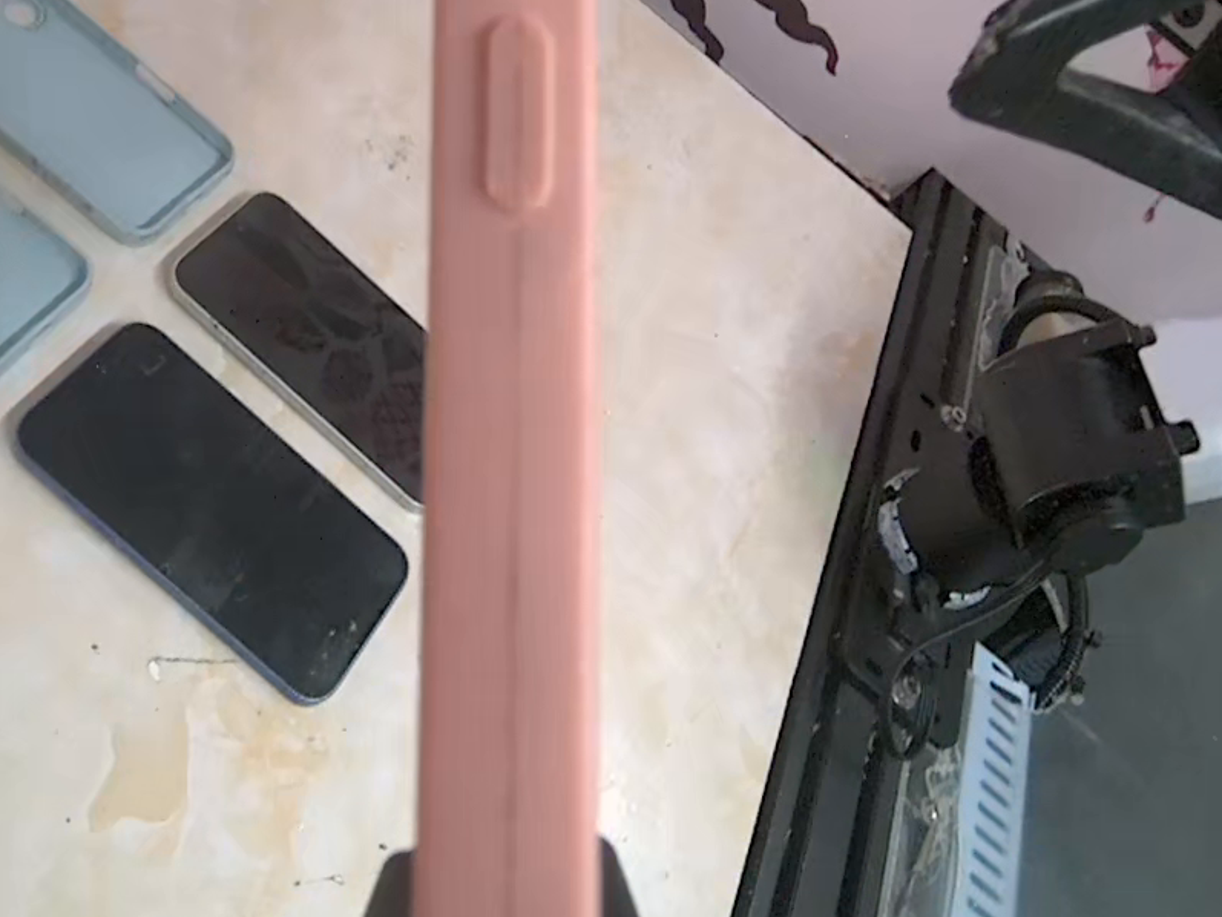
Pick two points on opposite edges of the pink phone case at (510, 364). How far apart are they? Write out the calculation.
Actual span ≈ 1.0 cm
Opposite edges: (428, 364), (594, 364)
Span in the image = 594 - 428 = 166 px
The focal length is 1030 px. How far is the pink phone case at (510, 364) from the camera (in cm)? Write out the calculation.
Depth = focal length * actual span / span in the image = 1030 * 1.0 / 166 = 6.2 cm
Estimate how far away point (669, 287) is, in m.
0.580
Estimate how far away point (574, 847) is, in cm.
5.8
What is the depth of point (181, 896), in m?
0.328
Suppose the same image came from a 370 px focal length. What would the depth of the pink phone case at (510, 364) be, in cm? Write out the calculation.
Depth = focal length * actual span / span in the image = 370 * 1.0 / 166 = 2.2 cm
